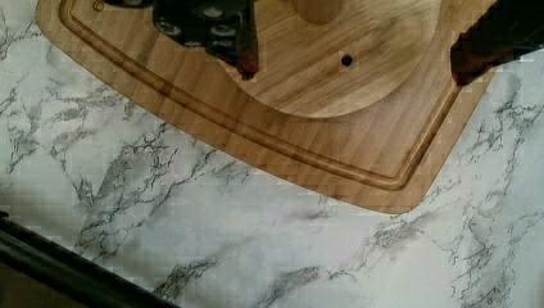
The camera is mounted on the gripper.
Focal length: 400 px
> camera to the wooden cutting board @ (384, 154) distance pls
26.8 cm.
